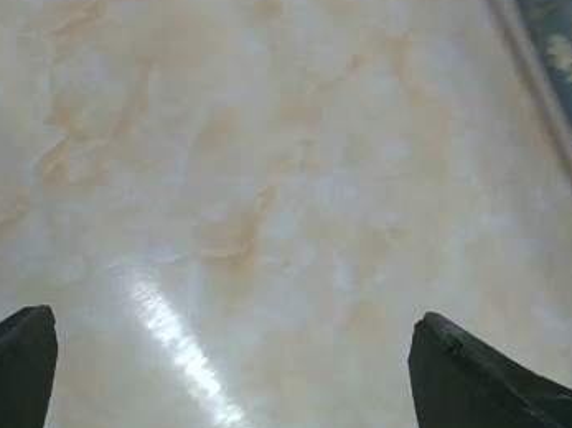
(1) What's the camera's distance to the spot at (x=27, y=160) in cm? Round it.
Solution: 29 cm.
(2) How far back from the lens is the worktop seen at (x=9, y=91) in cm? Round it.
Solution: 29 cm.
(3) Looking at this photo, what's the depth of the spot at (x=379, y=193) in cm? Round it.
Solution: 39 cm.
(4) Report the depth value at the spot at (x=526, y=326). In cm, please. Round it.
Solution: 42 cm.
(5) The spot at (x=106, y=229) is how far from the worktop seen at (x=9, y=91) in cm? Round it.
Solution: 7 cm.
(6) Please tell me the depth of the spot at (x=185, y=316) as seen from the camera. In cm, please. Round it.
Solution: 31 cm.
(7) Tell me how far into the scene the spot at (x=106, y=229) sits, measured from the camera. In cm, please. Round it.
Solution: 30 cm.
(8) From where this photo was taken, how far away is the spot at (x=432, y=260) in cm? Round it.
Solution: 40 cm.
